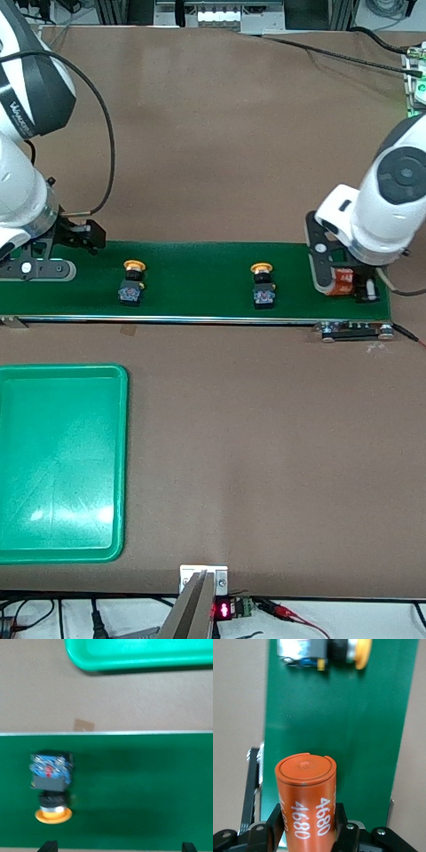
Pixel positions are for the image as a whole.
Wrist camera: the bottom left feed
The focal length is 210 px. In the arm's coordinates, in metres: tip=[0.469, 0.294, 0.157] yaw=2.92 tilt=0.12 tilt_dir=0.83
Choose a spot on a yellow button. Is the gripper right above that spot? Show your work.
Yellow button: at (51, 784)
Where the gripper would land: (130, 803)
Offset right in the image ≈ -0.085 m
Offset up in the image ≈ 0.029 m
Image right, in the arm's axes = (cos(yaw), sin(yaw)) = (cos(2.92), sin(2.92)) = (-0.976, 0.220)
Image up, in the arm's axes = (-sin(yaw), cos(yaw)) = (-0.220, -0.976)
Move = offset right * image right + offset up * image up = -0.085 * (-0.976, 0.220) + 0.029 * (-0.220, -0.976) = (0.077, -0.047) m
Target = tip + move = (0.469, 0.294) + (0.077, -0.047) = (0.546, 0.247) m
Length of the move = sqrt(0.077^2 + (-0.047)^2) = 0.090 m
Lined up (within 0.02 m)? 0.090 >= 0.02, so no
